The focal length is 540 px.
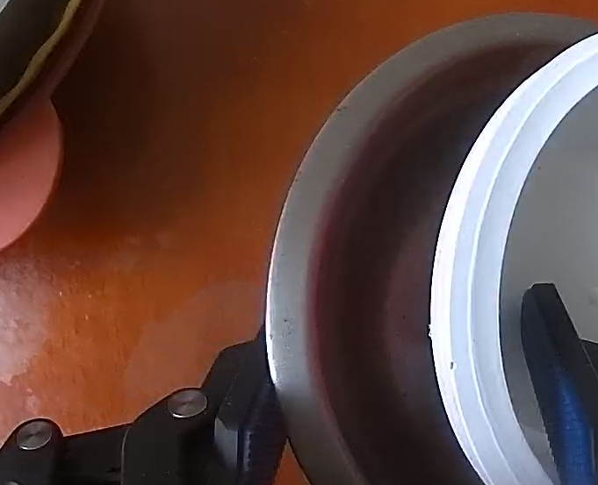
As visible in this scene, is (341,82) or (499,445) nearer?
(499,445)

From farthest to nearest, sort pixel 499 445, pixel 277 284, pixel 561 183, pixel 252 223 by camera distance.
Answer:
pixel 252 223 → pixel 561 183 → pixel 277 284 → pixel 499 445

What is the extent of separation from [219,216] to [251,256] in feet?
0.045

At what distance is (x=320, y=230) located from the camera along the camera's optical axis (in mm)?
97

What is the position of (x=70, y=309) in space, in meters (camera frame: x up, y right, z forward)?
(-0.019, -0.061, 0.135)

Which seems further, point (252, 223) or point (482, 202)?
point (252, 223)

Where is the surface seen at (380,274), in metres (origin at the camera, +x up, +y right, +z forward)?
(-0.006, 0.015, 0.102)

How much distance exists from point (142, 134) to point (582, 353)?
0.123 m

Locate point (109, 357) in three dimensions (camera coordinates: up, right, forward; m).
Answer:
(-0.030, -0.050, 0.133)

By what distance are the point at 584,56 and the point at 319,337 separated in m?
0.070

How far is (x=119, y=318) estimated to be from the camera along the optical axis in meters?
0.136

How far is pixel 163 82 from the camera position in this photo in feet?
0.495

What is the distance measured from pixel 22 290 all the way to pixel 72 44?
0.214 feet

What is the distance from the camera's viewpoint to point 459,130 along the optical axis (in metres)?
0.104

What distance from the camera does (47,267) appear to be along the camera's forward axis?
13.7 cm

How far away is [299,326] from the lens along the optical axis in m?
0.096

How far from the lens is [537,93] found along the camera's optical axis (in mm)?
82

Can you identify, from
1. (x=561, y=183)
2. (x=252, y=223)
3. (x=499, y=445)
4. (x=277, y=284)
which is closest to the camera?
(x=499, y=445)

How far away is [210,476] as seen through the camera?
7.7cm

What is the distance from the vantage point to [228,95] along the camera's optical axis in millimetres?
151

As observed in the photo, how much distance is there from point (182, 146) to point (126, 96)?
24 mm

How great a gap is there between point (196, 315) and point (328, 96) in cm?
7.2

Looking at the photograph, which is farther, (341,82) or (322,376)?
(341,82)
